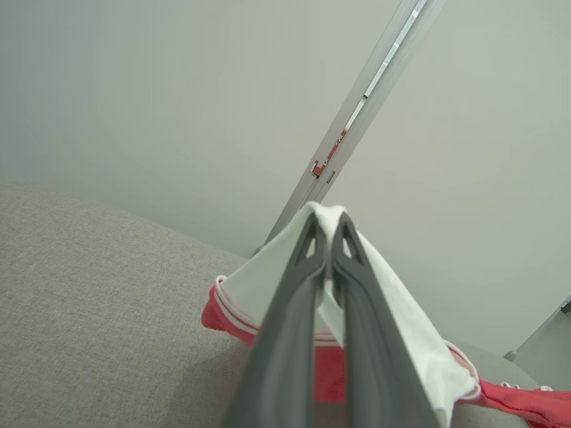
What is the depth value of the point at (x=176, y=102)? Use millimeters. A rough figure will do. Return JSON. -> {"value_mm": 631}
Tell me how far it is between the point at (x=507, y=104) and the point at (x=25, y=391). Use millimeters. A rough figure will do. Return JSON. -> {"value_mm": 903}
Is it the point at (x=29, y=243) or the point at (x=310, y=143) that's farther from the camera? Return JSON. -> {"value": "point at (x=310, y=143)"}
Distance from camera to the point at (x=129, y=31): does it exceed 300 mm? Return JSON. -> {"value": true}
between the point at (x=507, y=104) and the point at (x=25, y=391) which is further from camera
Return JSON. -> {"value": "point at (x=507, y=104)"}
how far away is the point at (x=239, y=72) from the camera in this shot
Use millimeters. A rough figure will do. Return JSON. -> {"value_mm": 605}
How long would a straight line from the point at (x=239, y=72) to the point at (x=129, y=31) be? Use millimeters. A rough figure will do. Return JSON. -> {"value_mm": 217}
